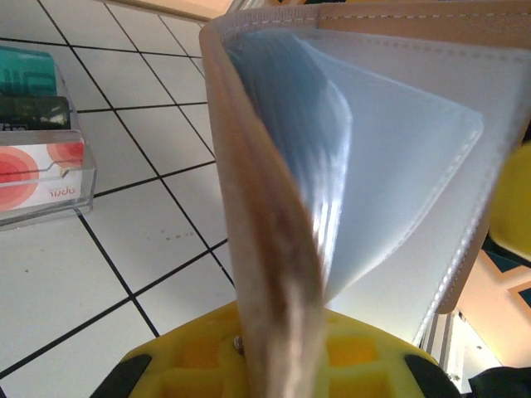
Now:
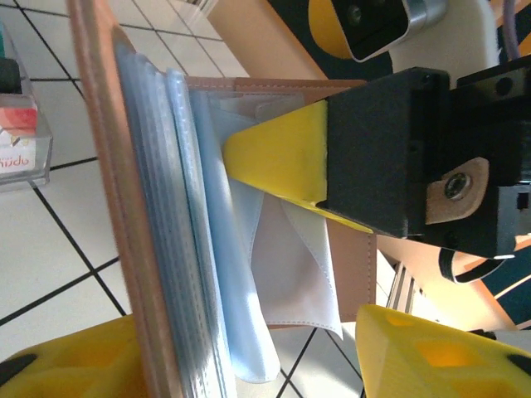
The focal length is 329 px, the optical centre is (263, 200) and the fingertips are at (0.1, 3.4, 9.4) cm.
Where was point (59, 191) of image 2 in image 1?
[101, 217]
